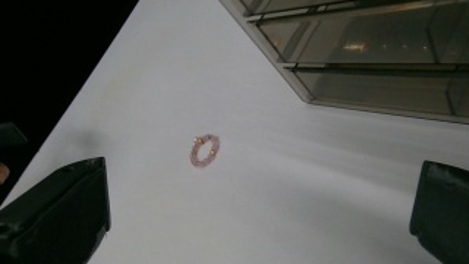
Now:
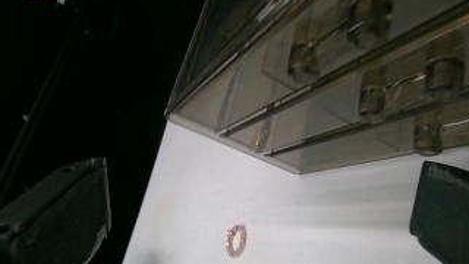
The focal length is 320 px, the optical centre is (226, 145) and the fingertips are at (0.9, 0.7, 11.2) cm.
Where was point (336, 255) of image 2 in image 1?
[329, 201]
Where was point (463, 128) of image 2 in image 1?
out of view
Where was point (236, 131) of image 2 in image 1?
[270, 23]
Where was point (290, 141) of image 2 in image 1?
[320, 61]
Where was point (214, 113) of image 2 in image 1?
out of view
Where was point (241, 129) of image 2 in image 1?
[275, 23]
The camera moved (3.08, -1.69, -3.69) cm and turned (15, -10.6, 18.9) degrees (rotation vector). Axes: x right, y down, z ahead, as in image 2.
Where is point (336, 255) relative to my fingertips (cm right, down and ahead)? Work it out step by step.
Same point in image 1: (329, 201)
Lens distortion: small
Without the rotation = (329, 201) rotated by (-15, 10.6, -18.9) degrees = (440, 247)
Parallax in x = 440 - 336 = 104 px
Pixels from centre = 440 - 226 = 214 px
Depth = (focal length * move right - pixels from centre * move ahead) / parallax = (320 * 3.08 - 214 * (-3.69)) / 104 = (985.6 - (-789.66)) / 104 = 1775.26 / 104 = 17.1 cm
Right of the camera = (x - centre x) * depth / focal length = (336 - 226) * 17.1 / 320 = 5.9 cm
Down from the camera = (y - centre y) * depth / focal length = (255 - 145) * 17.1 / 320 = 5.9 cm
From the fingertips = (right, down, depth) - fingertips = (5.9, 5.9, 17.1) - (0.9, 0.7, 11.2) = (5.0, 5.2, 5.9) cm
Between the fingers? no
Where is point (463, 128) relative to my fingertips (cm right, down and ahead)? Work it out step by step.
Same point in image 1: out of view, so can't triangulate
Estimated depth ≈ 12.1 cm
Right of the camera = (x - centre x) * depth / focal length = (463 - 226) * 12.1 / 320 = 9.0 cm
Down from the camera = (y - centre y) * depth / focal length = (128 - 145) * 12.1 / 320 = -0.6 cm
From the fingertips = (right, down, depth) - fingertips = (9.0, -0.6, 12.1) - (0.9, 0.7, 11.2) = (8.1, -1.3, 0.9) cm
Between the fingers? no
